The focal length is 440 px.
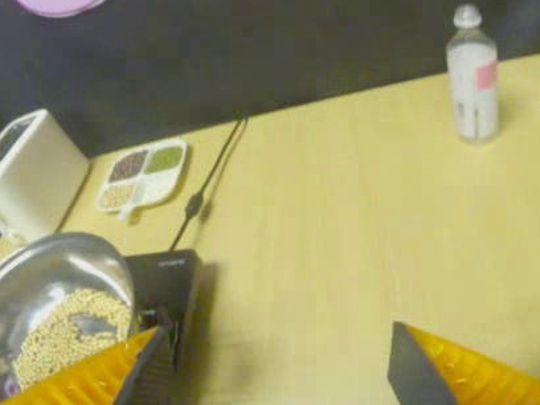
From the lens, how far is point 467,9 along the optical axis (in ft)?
1.267

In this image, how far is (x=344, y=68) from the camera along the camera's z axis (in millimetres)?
658

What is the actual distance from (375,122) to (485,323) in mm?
373

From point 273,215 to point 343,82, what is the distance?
32.3 cm

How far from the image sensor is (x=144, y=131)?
30.61 inches

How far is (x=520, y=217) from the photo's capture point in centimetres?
38.3

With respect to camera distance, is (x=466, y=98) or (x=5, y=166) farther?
(x=5, y=166)

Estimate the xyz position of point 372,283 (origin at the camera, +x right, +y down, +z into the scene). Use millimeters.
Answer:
(97, 89, 389)

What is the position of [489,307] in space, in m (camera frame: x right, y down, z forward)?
(0.192, 0.110, 0.329)

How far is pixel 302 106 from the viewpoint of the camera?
27.03 inches

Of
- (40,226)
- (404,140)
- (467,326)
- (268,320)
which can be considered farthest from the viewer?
(40,226)

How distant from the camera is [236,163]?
0.623 meters

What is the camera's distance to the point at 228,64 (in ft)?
2.173

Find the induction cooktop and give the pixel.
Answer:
[176,279]

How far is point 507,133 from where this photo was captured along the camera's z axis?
479 mm

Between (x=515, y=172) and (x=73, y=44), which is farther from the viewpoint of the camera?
(x=73, y=44)

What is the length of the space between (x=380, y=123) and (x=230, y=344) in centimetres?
39.7

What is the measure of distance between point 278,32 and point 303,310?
0.474 meters
